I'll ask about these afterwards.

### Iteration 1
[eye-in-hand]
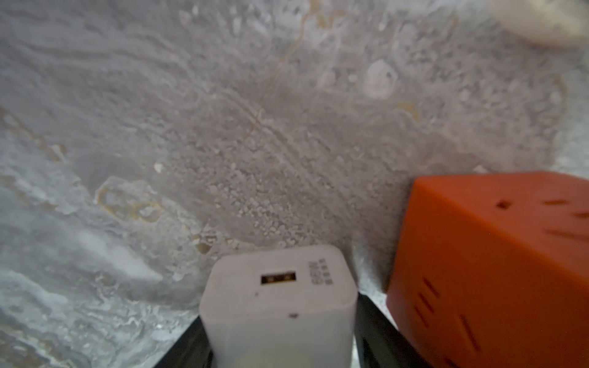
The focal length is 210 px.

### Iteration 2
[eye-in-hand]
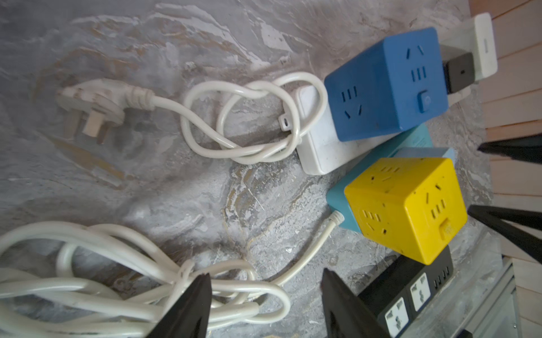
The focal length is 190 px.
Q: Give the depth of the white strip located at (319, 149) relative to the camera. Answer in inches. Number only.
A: 6.9
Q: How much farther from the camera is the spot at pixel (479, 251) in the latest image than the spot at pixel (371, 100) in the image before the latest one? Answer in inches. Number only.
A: 11.8
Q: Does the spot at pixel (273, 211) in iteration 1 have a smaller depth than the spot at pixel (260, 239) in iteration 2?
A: Yep.
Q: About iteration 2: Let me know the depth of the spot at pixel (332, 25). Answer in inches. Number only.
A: 8.6
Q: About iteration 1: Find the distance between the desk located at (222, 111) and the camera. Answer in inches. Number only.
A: 2.6
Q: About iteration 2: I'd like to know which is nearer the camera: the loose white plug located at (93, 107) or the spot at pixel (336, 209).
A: loose white plug located at (93, 107)
